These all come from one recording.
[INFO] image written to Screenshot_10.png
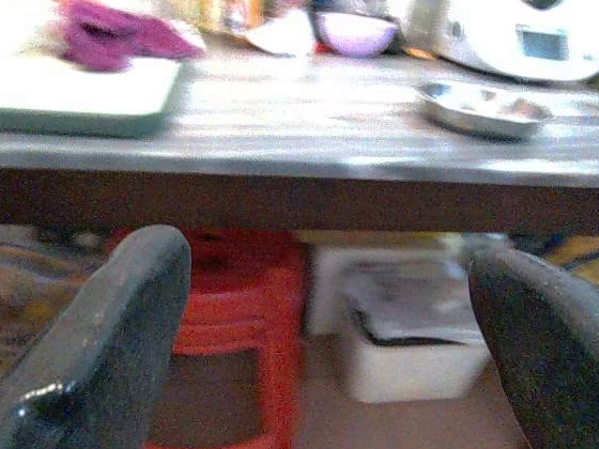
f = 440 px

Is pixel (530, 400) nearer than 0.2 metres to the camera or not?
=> Yes
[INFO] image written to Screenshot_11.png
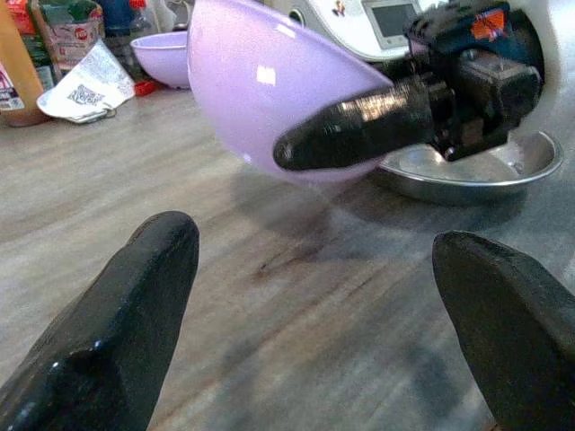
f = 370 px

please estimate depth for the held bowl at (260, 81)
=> 0.150 metres
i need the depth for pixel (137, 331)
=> 0.063 metres
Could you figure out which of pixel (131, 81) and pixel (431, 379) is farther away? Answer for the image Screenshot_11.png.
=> Pixel (131, 81)
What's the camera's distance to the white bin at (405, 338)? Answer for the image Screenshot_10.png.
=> 0.886 metres
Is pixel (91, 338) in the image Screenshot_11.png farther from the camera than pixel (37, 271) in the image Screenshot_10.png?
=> No
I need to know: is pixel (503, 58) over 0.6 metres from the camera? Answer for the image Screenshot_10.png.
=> Yes
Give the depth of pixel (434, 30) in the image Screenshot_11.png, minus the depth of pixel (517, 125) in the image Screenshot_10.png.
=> -0.326 metres
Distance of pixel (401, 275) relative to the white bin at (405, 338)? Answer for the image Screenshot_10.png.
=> 0.157 metres
